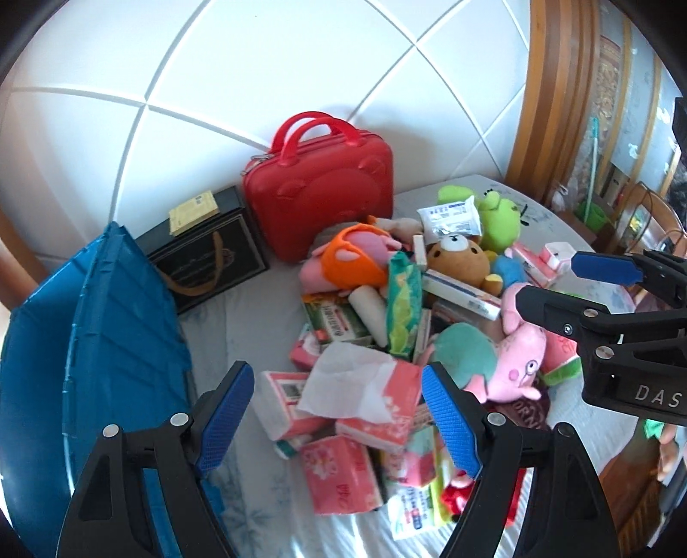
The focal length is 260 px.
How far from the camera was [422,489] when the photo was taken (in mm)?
290

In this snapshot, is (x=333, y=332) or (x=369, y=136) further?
(x=369, y=136)

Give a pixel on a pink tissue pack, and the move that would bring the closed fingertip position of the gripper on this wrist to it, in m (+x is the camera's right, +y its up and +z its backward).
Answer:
[378, 399], offset (0.045, -0.084, -0.147)

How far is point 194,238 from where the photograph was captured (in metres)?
0.434

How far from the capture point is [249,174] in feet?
1.390

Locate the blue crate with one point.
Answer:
[107, 335]

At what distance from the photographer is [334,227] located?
1.636 ft

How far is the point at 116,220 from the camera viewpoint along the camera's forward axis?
0.424m

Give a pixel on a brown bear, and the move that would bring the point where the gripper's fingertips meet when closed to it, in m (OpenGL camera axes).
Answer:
(459, 262), offset (0.197, 0.085, -0.266)

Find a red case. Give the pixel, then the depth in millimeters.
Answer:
[322,189], 444 millimeters

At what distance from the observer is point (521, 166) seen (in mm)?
697

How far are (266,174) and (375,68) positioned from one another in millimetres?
358

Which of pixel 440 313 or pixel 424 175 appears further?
pixel 424 175

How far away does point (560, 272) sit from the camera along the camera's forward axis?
417 mm

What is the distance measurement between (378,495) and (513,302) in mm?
338

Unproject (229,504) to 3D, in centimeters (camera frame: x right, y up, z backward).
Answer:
(-18.1, -35.0, -30.6)

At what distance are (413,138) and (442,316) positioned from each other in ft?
1.665

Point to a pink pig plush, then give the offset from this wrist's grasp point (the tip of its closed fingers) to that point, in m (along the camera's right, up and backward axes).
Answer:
[520,356], offset (0.250, -0.052, -0.164)

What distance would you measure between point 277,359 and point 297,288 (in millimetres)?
159

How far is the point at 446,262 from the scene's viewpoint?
0.408m

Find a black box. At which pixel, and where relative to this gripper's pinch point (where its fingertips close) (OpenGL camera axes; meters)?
(206,253), offset (-0.259, 0.112, -0.338)

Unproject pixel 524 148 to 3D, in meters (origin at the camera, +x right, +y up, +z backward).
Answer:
(0.640, 0.501, -0.644)

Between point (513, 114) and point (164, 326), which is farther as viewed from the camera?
point (513, 114)
